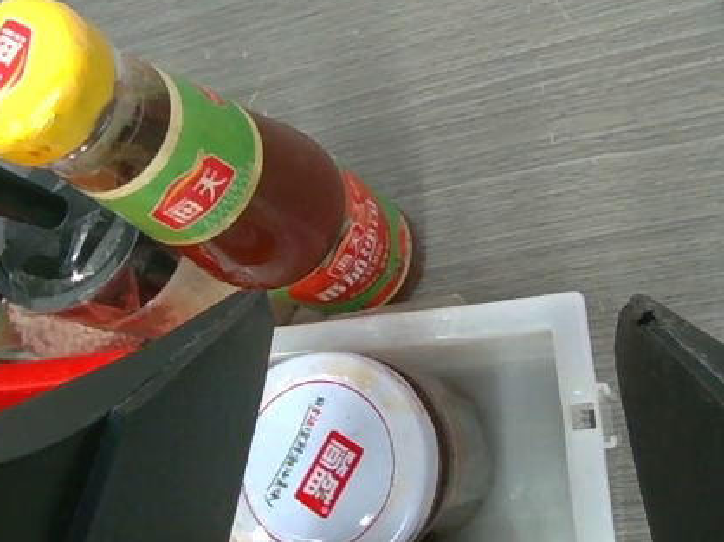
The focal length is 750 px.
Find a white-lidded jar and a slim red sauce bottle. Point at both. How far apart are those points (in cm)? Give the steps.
White-lidded jar: at (366, 478), depth ≈ 19.6 cm
Slim red sauce bottle: at (224, 184), depth ≈ 18.7 cm
Gap across the image ≈ 8.4 cm
Depth gap = 19.6 - 18.7 = 0.9 cm
Straight-line distance = √(gap across the image² + depth gap²) = √(8.4² + 0.9²) = 8.4 cm
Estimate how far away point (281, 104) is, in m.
0.35
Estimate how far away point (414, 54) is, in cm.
34.0
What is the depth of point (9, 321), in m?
0.27
